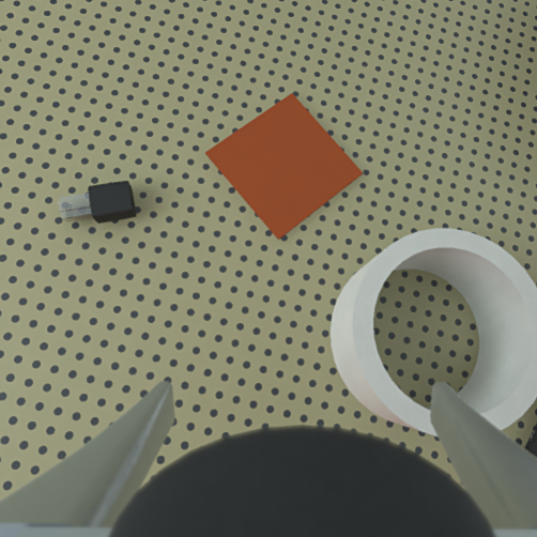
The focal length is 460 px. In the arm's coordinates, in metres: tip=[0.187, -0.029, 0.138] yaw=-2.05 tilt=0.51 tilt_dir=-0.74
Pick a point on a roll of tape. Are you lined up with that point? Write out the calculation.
Roll of tape: pixel (494, 312)
Where the gripper would land: (275, 389)
Error right in the image ≈ 0.113 m
Error up in the image ≈ 0.038 m
Image right, in the arm's axes = (cos(yaw), sin(yaw)) = (cos(-2.05), sin(-2.05)) = (-0.461, -0.887)
Image up, in the arm's axes = (-sin(yaw), cos(yaw)) = (0.887, -0.461)
Move = error right × image right + error up × image up = 0.113 × (-0.461, -0.887) + 0.038 × (0.887, -0.461) = (-0.018, -0.118) m
Goal = tip + move = (0.187, -0.029) + (-0.018, -0.118) = (0.169, -0.147) m
Length of the move = √((-0.018)² + (-0.118)²) = 0.119 m
Lined up (within 0.02 m)? 0.119 ≥ 0.02, so no
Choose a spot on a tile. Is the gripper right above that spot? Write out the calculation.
Tile: pixel (284, 165)
Where the gripper would land: (275, 389)
Error right in the image ≈ 0.003 m
Error up in the image ≈ 0.124 m
Image right, in the arm's axes = (cos(yaw), sin(yaw)) = (cos(-2.05), sin(-2.05)) = (-0.461, -0.887)
Image up, in the arm's axes = (-sin(yaw), cos(yaw)) = (0.887, -0.461)
Move = error right × image right + error up × image up = 0.003 × (-0.461, -0.887) + 0.124 × (0.887, -0.461) = (0.109, -0.060) m
Goal = tip + move = (0.187, -0.029) + (0.109, -0.060) = (0.296, -0.089) m
Length of the move = √(0.109² + (-0.060)²) = 0.124 m
Lined up (within 0.02 m)? 0.124 ≥ 0.02, so no
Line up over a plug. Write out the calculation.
Plug: pixel (100, 203)
Where the gripper would land: (275, 389)
Error right in the image ≈ -0.093 m
Error up in the image ≈ 0.092 m
Image right, in the arm's axes = (cos(yaw), sin(yaw)) = (cos(-2.05), sin(-2.05)) = (-0.461, -0.887)
Image up, in the arm's axes = (-sin(yaw), cos(yaw)) = (0.887, -0.461)
Move = error right × image right + error up × image up = -0.093 × (-0.461, -0.887) + 0.092 × (0.887, -0.461) = (0.124, 0.040) m
Goal = tip + move = (0.187, -0.029) + (0.124, 0.040) = (0.311, 0.011) m
Length of the move = √(0.124² + 0.040²) = 0.130 m
Already lined up (within 0.02 m)? 0.130 ≥ 0.02, so no
